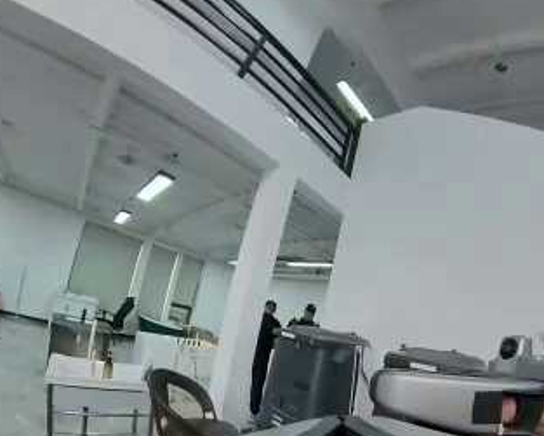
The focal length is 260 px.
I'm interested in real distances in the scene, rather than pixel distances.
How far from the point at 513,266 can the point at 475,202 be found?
0.633 meters

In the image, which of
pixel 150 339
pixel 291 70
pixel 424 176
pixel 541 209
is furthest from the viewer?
pixel 150 339

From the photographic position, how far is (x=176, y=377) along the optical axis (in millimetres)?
1312

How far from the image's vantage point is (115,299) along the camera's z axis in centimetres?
545.0

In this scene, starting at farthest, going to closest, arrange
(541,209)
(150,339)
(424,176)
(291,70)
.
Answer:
(150,339) → (291,70) → (424,176) → (541,209)

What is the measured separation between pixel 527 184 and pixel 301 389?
7.450 ft

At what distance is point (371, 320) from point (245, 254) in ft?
3.885

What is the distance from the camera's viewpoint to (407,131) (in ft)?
8.760

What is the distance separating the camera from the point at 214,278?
6063mm

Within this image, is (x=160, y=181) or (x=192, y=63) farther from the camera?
(x=160, y=181)

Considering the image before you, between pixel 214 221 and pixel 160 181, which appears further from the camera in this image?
pixel 214 221

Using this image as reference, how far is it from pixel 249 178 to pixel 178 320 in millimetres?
4203

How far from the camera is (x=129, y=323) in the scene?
5327mm

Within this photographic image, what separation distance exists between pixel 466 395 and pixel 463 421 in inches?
0.59

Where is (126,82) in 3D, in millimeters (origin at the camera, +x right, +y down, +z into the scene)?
(-1182, -1116, 2069)

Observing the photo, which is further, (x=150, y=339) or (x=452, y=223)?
(x=150, y=339)

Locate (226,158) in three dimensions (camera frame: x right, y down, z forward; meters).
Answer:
(-0.472, -0.616, 2.867)

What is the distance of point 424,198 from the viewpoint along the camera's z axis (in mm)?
2138

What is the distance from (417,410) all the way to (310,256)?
491.6cm

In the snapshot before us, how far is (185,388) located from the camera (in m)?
1.312

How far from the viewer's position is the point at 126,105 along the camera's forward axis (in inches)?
92.36

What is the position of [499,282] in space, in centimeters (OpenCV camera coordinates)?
(157.8, 36.8, 136.5)

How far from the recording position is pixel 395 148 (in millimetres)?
2683
